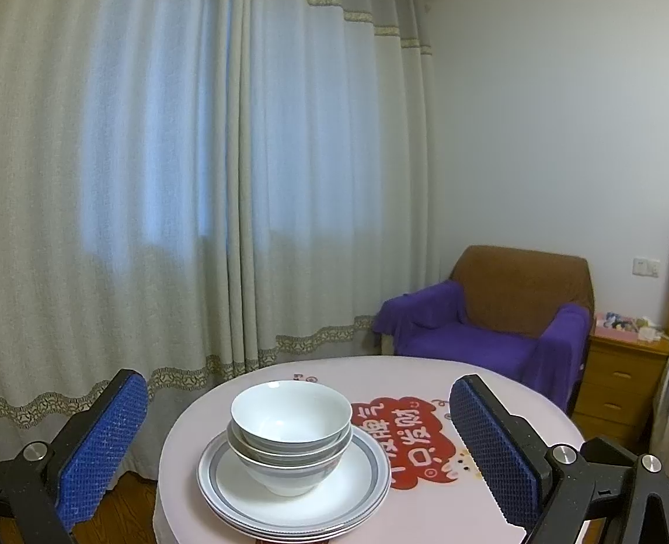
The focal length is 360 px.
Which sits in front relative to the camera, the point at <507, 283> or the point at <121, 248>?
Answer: point at <121, 248>
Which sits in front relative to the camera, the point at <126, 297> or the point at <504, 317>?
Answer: point at <126, 297>
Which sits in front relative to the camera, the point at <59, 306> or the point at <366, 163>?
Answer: point at <59, 306>
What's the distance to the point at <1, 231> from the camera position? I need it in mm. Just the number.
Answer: 692
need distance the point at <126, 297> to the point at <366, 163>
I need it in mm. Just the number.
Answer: 1100
